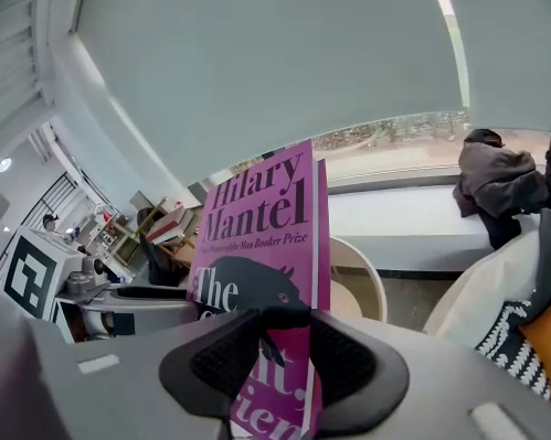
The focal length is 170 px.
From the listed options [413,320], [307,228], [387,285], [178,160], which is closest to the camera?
[307,228]

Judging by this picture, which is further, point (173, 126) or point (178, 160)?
point (178, 160)

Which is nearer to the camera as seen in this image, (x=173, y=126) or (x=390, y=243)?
(x=390, y=243)

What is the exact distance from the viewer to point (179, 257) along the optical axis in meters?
1.138

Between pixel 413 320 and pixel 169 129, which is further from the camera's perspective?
pixel 169 129

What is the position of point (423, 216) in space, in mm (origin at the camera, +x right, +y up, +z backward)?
(582, 19, -526)

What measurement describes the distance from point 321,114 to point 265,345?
2.197 ft

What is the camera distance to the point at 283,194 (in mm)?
128

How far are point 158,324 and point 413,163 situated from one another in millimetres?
1014

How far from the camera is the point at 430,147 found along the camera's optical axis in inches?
22.07

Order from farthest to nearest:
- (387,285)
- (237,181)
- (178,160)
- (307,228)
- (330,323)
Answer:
1. (178,160)
2. (387,285)
3. (237,181)
4. (307,228)
5. (330,323)

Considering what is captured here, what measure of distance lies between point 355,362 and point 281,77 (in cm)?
71.9

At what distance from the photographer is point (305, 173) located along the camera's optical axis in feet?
0.418

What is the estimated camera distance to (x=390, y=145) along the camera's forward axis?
2.159ft

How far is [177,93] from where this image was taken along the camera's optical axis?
26.36 inches

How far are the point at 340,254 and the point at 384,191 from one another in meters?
0.406

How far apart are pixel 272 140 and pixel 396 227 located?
63.6 cm

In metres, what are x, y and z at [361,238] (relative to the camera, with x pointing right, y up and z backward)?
(0.353, -0.076, -0.634)

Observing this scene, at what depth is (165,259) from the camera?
1237 mm

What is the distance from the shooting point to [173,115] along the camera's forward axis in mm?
785

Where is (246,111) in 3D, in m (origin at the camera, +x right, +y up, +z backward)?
(-0.125, 0.461, -0.643)

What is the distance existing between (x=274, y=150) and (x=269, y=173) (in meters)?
0.719

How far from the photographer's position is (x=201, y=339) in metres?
0.062
